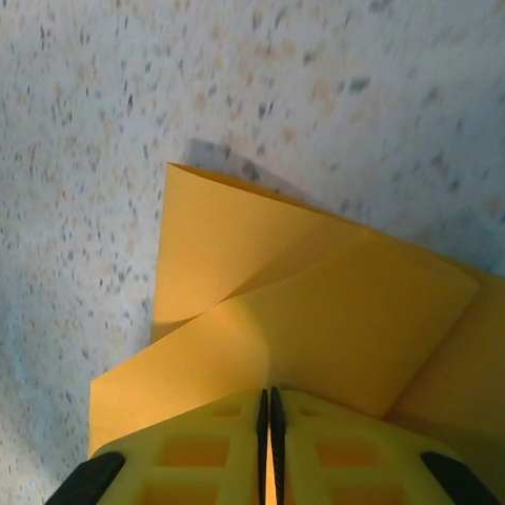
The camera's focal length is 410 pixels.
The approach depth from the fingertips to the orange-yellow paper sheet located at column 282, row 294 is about 0.6 centimetres.
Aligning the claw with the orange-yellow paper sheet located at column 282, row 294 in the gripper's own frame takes 0.2 centimetres to the right and 2.7 centimetres up.
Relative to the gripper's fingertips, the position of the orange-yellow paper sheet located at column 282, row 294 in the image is higher.
